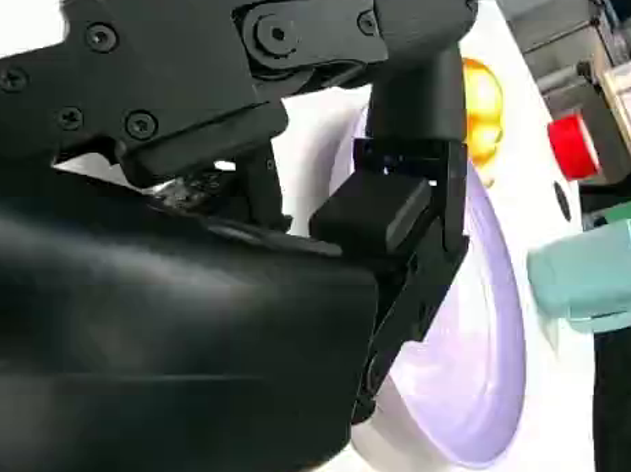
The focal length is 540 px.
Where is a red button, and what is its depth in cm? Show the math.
Location: (575, 145)
Opposite edges: (561, 117), (584, 178)
Apparent size = sqrt((584 - 561)^2 + (178 - 117)^2) = 65 px
Real size ≈ 9.2 cm
Distance = focal length * real size / apparent size = 540 * 9.2 / 65 = 76.4 cm
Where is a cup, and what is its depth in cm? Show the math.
Location: (598, 271)
Opposite edges: (577, 235), (610, 330)
Apparent size = sqrt((610 - 577)^2 + (330 - 235)^2) = 101 px
Real size ≈ 8.4 cm
Distance = focal length * real size / apparent size = 540 * 8.4 / 101 = 44.9 cm
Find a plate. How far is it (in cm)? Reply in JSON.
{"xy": [489, 358], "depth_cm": 31.3}
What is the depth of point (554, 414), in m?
0.417
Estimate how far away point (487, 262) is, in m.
0.351
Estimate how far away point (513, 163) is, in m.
0.568
